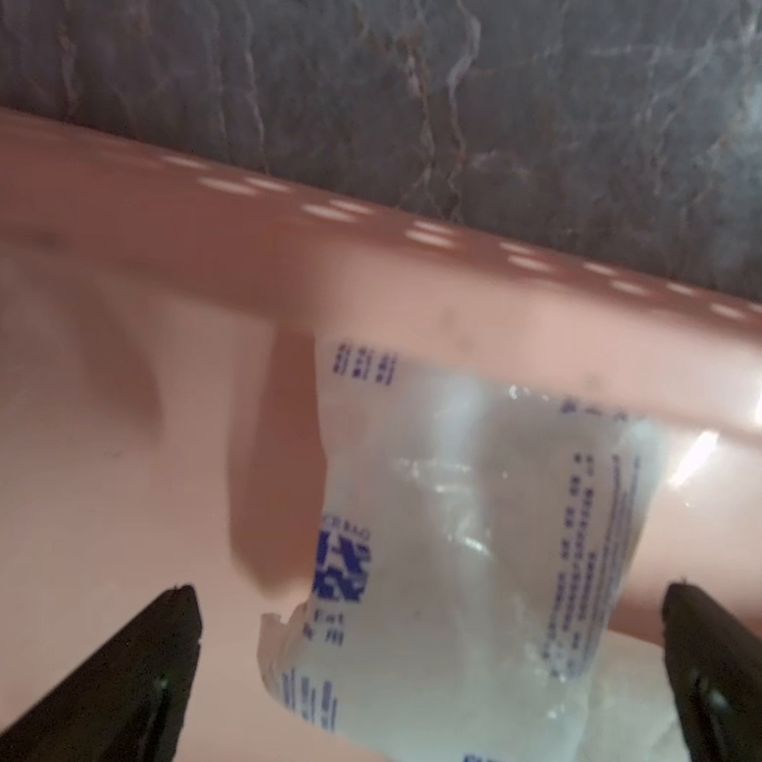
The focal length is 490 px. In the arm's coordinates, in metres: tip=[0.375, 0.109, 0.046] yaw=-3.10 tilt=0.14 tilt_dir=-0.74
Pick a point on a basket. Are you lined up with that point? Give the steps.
Basket: at (27, 304)
Where the gripper would land: (439, 500)
Error right in the picture ≈ -0.098 m
Error up in the picture ≈ 0.045 m
Picture right, in the arm's axes = (cos(yaw), sin(yaw)) = (cos(-3.10), sin(-3.10)) = (-0.999, -0.042)
Picture up, in the arm's axes = (-sin(yaw), cos(yaw)) = (0.042, -0.999)
Move = error right · picture right + error up · picture up = -0.098 · (-0.999, -0.042) + 0.045 · (0.042, -0.999) = (0.100, -0.041) m
New position = tip + move = (0.375, 0.109) + (0.100, -0.041) = (0.475, 0.068) m
Distance to move = √(0.100² + (-0.041)²) = 0.108 m
Lined up (within 0.02 m)? 0.108 ≥ 0.02, so no
